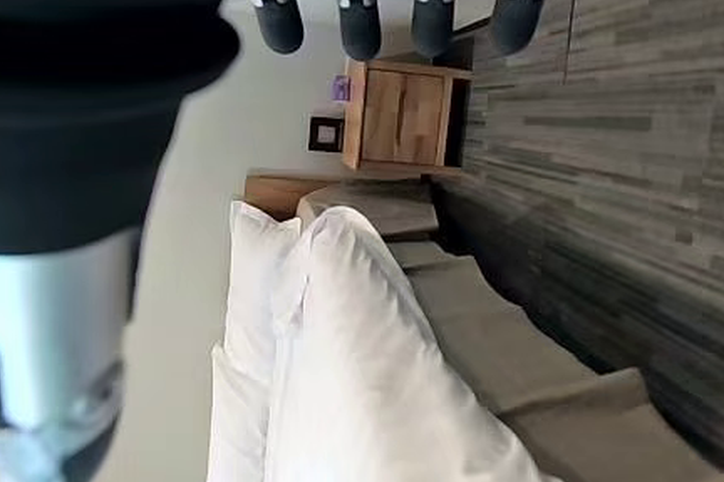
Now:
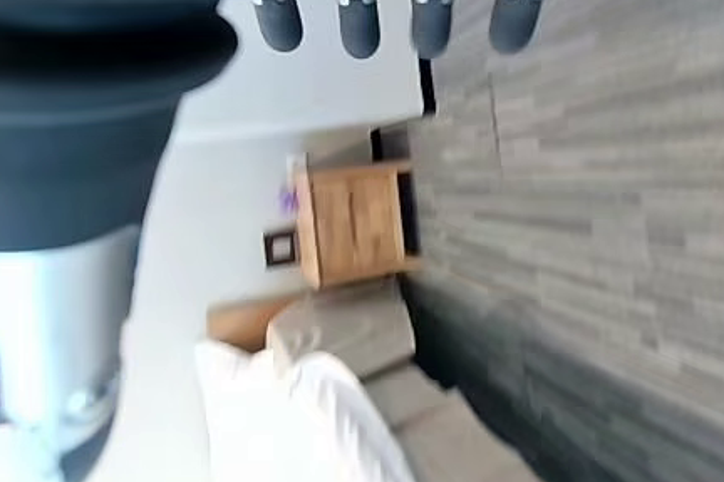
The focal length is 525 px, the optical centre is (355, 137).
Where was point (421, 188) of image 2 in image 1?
[475, 96]
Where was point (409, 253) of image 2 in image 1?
[448, 162]
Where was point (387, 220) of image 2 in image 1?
[434, 123]
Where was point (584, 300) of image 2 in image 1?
[622, 198]
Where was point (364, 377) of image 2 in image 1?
[385, 235]
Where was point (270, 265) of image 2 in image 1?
[313, 146]
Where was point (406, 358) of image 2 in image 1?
[428, 232]
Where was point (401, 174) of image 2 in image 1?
[457, 80]
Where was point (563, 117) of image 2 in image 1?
[649, 4]
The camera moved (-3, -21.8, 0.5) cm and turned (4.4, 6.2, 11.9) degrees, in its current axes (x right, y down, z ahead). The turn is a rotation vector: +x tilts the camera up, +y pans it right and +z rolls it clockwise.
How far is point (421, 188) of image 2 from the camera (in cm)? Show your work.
Match in image 1: (475, 96)
Lens distortion: small
Without the rotation = (475, 96) rotated by (-4.4, -6.2, -11.9) degrees = (410, 119)
Shift in y = 119 - 188 = -69 px
Pixels from centre = 119 - 137 = -18 px
Depth = (focal length * move down - pixels from centre * move ahead) / shift = (525 * (-21.8) - (-18) * 0.5) / (-69) = (-11445 - (-9)) / (-69) = -11436 / (-69) = 165.7 cm
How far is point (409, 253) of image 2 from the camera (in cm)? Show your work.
Match in image 1: (448, 162)
Lens distortion: small
Without the rotation = (448, 162) rotated by (-4.4, -6.2, -11.9) degrees = (398, 188)
Shift in y = 188 - 253 = -65 px
Pixels from centre = 188 - 137 = 51 px
Depth = (focal length * move down - pixels from centre * move ahead) / shift = (525 * (-21.8) - 51 * 0.5) / (-65) = (-11445 - 25.5) / (-65) = -11470.5 / (-65) = 176.5 cm
